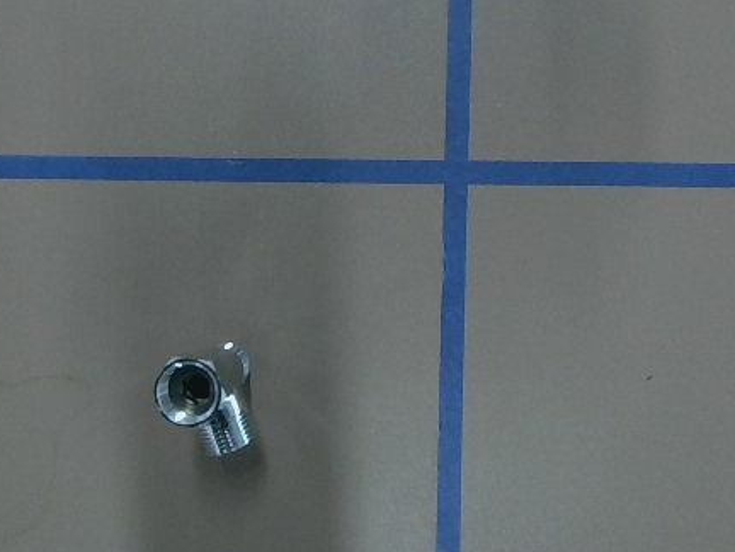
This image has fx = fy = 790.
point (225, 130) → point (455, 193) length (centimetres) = 10.1
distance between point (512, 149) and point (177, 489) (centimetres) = 20.3
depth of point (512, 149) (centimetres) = 32.5
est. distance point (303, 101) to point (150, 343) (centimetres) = 12.2
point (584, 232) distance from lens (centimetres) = 32.5
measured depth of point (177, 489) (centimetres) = 34.2
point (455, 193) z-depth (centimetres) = 32.7
